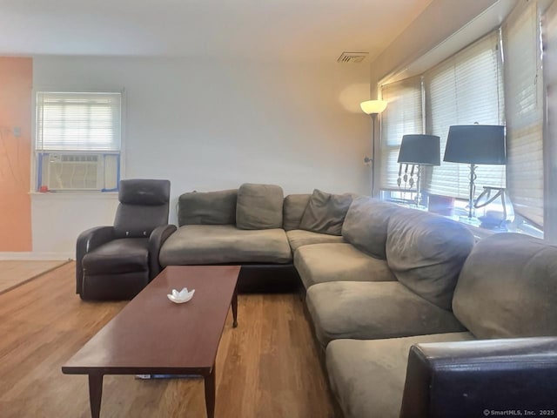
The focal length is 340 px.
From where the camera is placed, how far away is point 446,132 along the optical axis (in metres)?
2.82

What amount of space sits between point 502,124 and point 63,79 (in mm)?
4543

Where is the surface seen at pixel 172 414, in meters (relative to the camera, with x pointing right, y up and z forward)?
(-0.47, -0.92, 1.50)

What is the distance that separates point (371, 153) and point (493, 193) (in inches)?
81.8

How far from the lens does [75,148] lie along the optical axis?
4.07m

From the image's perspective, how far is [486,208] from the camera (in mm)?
2229

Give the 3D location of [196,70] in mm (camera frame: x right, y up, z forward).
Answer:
(-996, 1671, 4059)

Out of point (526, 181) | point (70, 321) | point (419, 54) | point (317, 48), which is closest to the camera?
point (526, 181)

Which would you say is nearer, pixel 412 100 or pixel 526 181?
pixel 526 181

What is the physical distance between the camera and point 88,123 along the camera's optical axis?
406 centimetres

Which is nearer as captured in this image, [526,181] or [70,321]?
[526,181]

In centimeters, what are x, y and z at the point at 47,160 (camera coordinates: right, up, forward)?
(-280, 59, 406)

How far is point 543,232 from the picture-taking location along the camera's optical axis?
1732 millimetres

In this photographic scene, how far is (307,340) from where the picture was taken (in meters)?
2.17

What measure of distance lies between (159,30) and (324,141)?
2140mm

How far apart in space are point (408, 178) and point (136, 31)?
3.05 m

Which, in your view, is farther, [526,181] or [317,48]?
[317,48]

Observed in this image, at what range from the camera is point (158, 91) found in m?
4.07

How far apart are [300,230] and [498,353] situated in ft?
9.28

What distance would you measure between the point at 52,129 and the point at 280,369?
13.1ft

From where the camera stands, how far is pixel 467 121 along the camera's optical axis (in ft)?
8.27

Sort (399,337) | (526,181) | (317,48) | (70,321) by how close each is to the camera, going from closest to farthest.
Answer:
(399,337) → (526,181) → (70,321) → (317,48)

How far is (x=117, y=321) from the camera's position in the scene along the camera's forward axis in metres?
1.50
